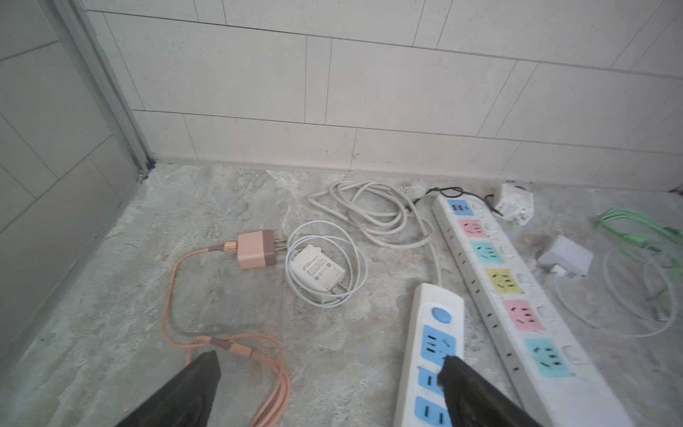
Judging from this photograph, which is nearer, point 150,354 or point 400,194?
point 150,354

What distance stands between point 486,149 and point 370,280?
382 mm

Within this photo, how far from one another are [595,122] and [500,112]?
19.5 centimetres

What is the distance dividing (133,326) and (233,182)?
0.243m

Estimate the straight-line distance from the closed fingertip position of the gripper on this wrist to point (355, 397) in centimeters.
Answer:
17.9

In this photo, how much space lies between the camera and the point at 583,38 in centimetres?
36.4

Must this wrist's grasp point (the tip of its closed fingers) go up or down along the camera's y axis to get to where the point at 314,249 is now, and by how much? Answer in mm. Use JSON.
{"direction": "up", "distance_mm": 23}

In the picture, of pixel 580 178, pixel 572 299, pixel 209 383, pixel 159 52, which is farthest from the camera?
pixel 580 178

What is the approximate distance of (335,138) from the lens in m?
0.461

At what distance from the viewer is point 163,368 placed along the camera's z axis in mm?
235

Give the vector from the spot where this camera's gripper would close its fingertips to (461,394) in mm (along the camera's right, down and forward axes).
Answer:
(44, 1, -15)

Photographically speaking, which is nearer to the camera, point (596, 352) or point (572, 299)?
point (596, 352)

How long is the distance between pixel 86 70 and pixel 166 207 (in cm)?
21.4

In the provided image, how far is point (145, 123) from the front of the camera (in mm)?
427

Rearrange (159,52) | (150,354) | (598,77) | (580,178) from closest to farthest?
(150,354), (159,52), (598,77), (580,178)

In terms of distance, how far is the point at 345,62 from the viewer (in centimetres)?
37.6

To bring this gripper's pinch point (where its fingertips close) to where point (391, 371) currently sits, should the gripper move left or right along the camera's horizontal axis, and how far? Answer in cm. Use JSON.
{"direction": "right", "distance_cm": 6.6}

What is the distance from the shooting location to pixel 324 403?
0.230 metres

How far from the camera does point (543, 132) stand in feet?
1.534

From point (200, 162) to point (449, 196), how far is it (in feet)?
1.479

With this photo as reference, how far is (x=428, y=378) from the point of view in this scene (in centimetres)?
23.0

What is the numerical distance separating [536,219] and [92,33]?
757 millimetres

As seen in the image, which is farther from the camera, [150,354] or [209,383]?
[150,354]

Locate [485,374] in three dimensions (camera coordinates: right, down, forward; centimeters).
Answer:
(17.2, 15.2, 26.3)

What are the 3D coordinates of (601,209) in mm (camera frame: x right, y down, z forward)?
(535, -34, 469)

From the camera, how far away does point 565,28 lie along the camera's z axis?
355mm

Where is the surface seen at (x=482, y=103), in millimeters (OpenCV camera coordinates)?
(275, -207, 427)
